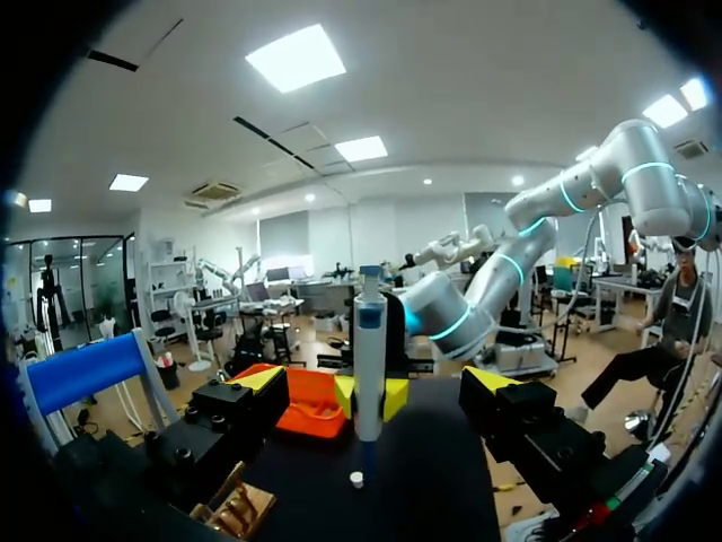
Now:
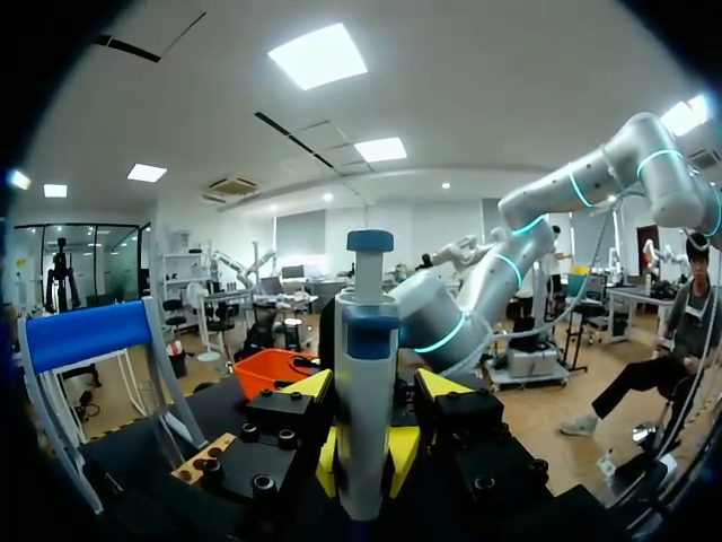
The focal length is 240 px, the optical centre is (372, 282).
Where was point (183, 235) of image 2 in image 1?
[167, 243]
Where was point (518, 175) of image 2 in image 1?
[501, 169]
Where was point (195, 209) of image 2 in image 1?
[178, 216]
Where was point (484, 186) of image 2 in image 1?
[466, 181]
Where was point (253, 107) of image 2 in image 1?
[232, 112]
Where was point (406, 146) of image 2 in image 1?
[387, 144]
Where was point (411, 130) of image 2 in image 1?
[392, 129]
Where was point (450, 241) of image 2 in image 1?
[433, 238]
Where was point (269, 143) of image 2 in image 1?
[249, 148]
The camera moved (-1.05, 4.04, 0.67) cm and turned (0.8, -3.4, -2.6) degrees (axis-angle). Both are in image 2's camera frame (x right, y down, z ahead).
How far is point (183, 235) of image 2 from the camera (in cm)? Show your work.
Match in image 1: (167, 243)
Lens distortion: too large to triangulate
Depth by eye ≈ 349.0 cm
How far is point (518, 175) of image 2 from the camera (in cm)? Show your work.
Match in image 1: (501, 169)
Lens distortion: too large to triangulate
Depth by eye ≈ 318.1 cm
